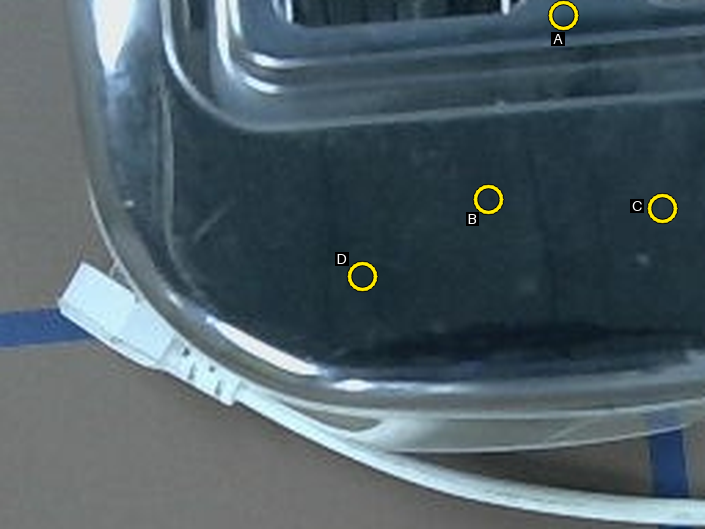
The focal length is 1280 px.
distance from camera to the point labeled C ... 18.3 centimetres.
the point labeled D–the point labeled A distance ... 4.8 centimetres.
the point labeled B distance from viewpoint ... 18.5 centimetres.
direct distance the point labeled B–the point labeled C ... 2.5 centimetres.
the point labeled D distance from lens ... 18.6 centimetres.
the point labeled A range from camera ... 19.1 centimetres.
